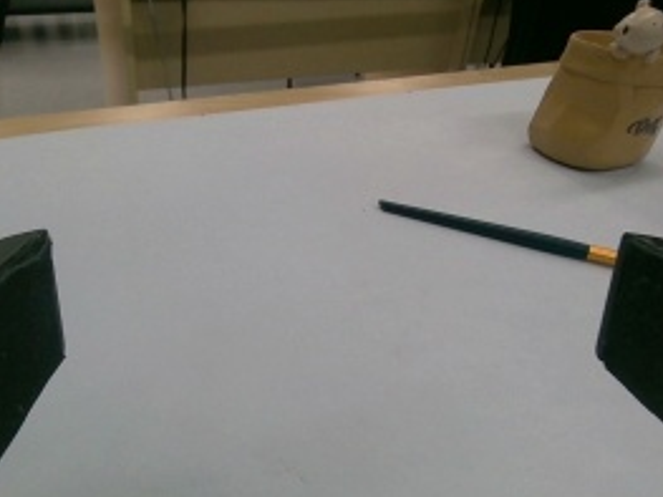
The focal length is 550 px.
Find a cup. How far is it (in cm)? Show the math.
Pixel: (596, 124)
Edges: (556, 73), (661, 123)
Span in the image = sqrt((661 - 556)**2 + (123 - 73)**2) = 116 px
True span ~ 7.3 cm
Depth = focal length * true span / span in the image = 550 * 7.3 / 116 = 34.6 cm
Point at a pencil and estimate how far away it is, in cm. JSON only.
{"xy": [555, 245], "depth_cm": 27.9}
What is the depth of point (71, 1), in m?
3.28
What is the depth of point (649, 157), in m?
0.40
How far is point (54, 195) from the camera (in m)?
0.31
